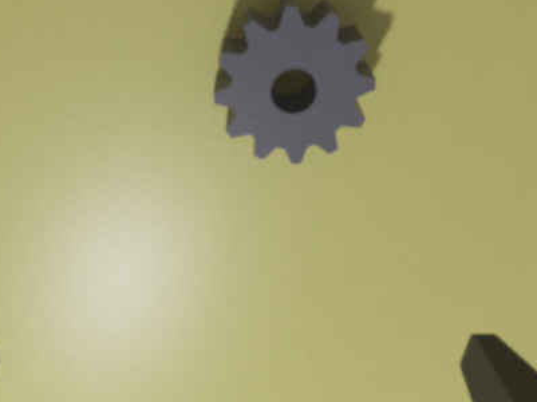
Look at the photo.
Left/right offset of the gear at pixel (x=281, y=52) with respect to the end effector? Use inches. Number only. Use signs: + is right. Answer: +0.6
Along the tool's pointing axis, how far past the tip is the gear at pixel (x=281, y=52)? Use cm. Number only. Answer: 8.7
